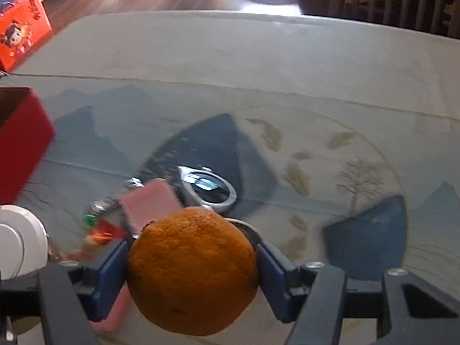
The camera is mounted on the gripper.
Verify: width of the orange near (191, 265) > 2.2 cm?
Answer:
yes
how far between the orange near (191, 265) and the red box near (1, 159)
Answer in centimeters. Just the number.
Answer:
29.1
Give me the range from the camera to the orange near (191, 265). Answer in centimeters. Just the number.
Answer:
11.6
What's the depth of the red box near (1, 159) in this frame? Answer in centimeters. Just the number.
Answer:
33.7
